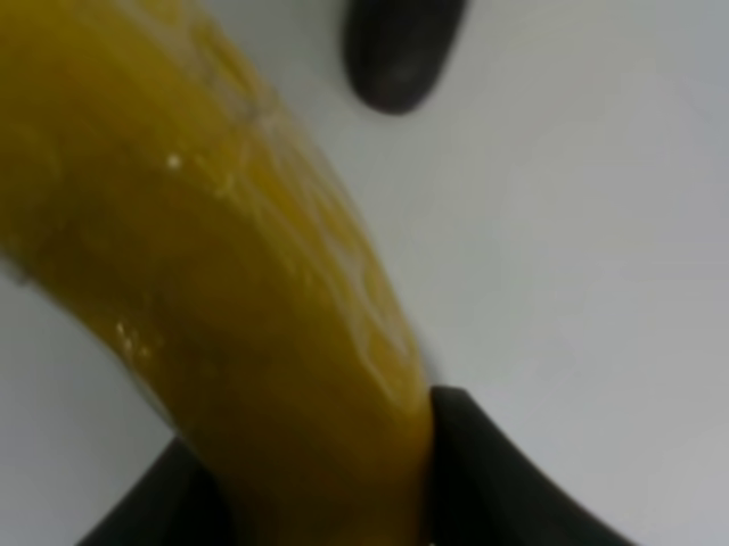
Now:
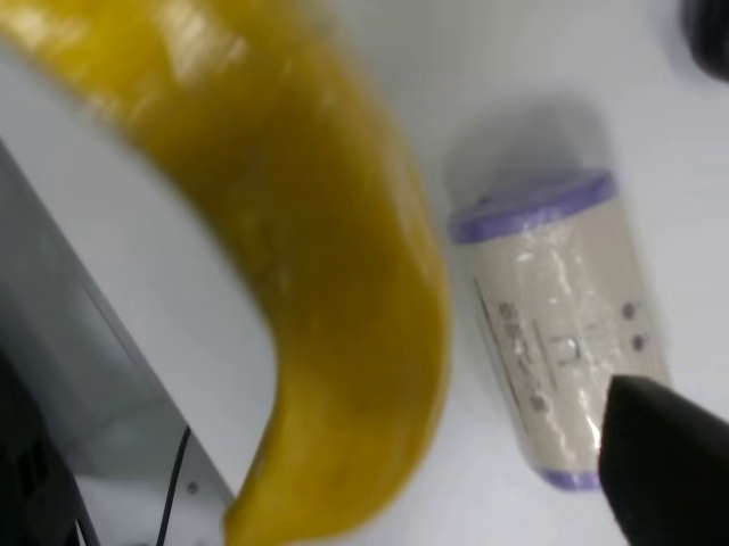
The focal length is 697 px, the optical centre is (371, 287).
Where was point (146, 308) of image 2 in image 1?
out of view
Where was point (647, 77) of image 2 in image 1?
[342, 132]
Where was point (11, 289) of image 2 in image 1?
out of view
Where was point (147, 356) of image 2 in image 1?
out of view
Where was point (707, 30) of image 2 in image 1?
[370, 79]
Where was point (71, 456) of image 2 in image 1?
out of view
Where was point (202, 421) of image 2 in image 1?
out of view
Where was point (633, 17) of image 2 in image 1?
[311, 79]
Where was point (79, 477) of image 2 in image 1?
out of view
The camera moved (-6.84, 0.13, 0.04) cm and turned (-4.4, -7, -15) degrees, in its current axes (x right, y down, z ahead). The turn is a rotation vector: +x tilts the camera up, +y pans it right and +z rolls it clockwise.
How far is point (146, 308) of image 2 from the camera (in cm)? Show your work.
Same point in image 1: out of view, so can't triangulate
Estimated depth ~ 33.3 cm
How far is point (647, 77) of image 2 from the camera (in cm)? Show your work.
Same point in image 1: (342, 132)
Lens distortion: small
Without the rotation = (342, 132) rotated by (4.4, 7, 15) degrees = (476, 83)
Disparity in x = 476 - 647 = -171 px
Pixels from centre = 476 - 371 = 105 px
Depth = (focal length * move right - pixels from centre * move ahead) / disparity = (697 * (-6.84) - 105 * 0.04) / (-171) = (-4767.48 - 4.2) / (-171) = -4771.68 / (-171) = 27.9 cm
